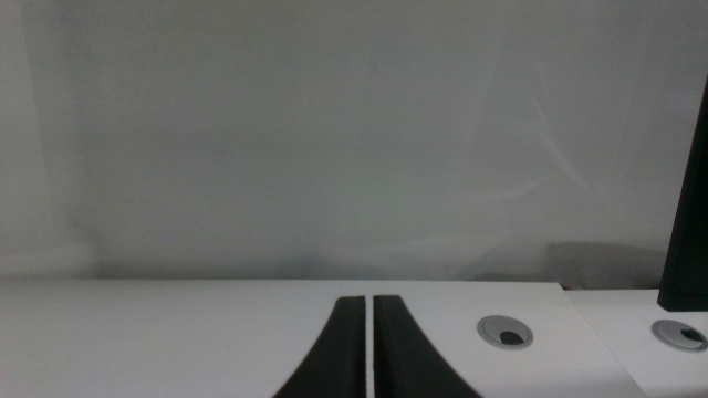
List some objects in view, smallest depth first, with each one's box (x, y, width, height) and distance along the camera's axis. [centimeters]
- gray cable grommet: [477, 315, 56, 34], 53.0 cm
- gray cable grommet: [652, 320, 56, 33], 55.3 cm

